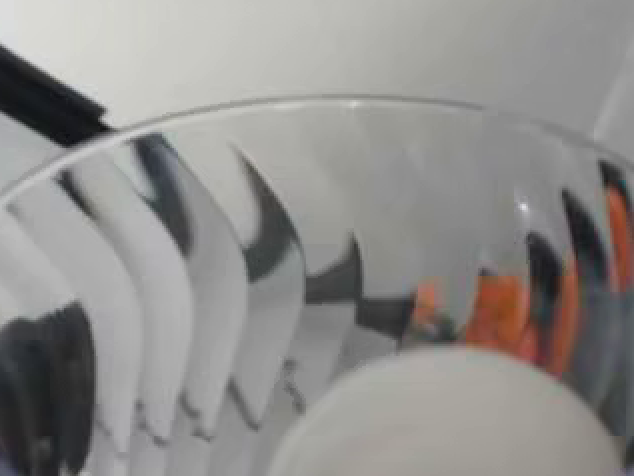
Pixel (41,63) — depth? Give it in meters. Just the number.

0.838

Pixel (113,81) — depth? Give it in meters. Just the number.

0.848

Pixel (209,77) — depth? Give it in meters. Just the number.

0.861

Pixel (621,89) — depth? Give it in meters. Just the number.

0.924

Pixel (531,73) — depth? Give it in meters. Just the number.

0.912

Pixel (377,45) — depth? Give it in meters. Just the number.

0.881

